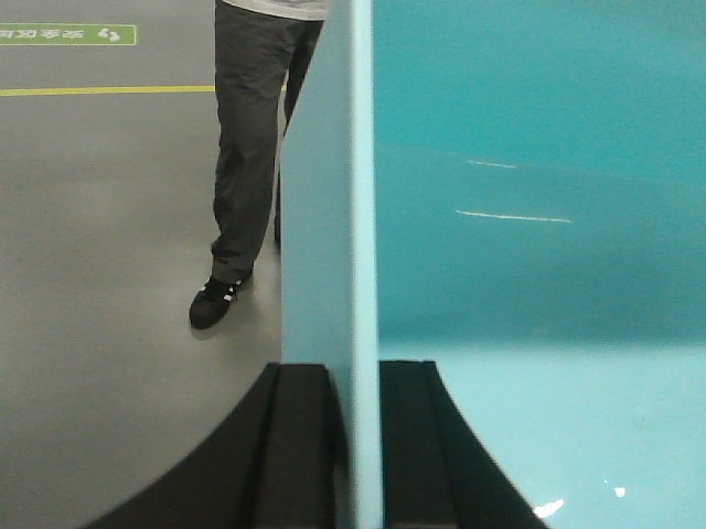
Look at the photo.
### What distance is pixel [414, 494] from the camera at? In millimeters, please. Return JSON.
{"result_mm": 73}

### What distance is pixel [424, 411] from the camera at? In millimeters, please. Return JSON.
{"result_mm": 89}

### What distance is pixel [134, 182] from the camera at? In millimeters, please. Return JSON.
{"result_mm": 1927}

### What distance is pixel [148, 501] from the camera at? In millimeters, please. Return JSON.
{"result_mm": 71}

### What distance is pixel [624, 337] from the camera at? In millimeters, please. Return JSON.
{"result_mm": 242}

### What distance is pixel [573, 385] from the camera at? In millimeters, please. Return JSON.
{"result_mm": 235}

